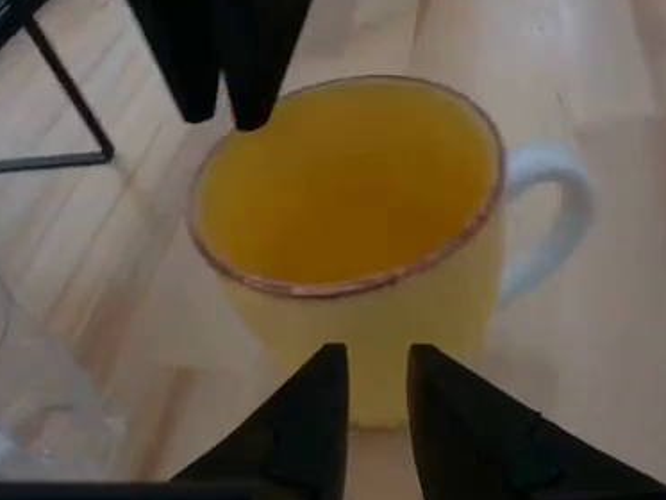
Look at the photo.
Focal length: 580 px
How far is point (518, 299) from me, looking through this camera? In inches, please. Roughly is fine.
approx. 9 inches

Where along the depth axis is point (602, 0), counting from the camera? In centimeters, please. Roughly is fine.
approx. 38 centimeters

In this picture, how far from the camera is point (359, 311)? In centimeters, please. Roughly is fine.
approx. 13 centimeters

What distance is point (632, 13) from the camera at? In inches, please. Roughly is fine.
approx. 14 inches

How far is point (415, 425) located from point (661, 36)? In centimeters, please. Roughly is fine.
approx. 34 centimeters

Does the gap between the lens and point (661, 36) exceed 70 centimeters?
no

